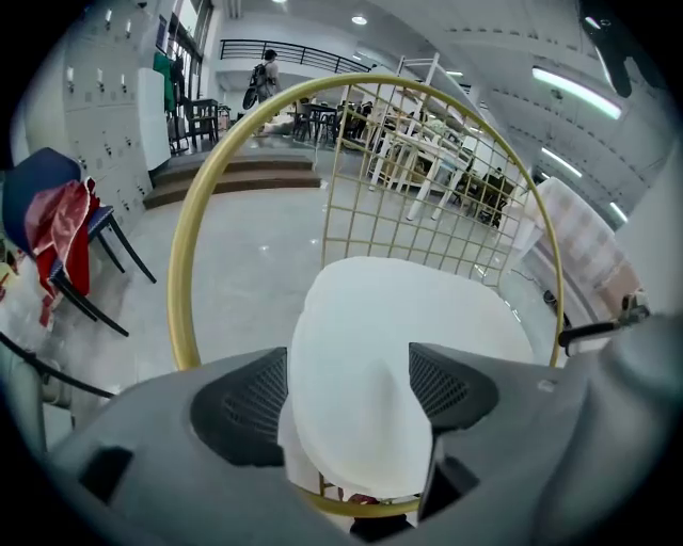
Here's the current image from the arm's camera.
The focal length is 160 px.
The z-distance from the camera to the spot at column 313, row 172 is one hundred sixty-five centimetres.
The spot at column 354, row 379 sits thirteen centimetres from the camera.
The range from the camera to the spot at column 276, row 207 is one hundred fifteen centimetres.
From the viewpoint of this photo, the spot at column 301, row 342 is thirteen centimetres away.
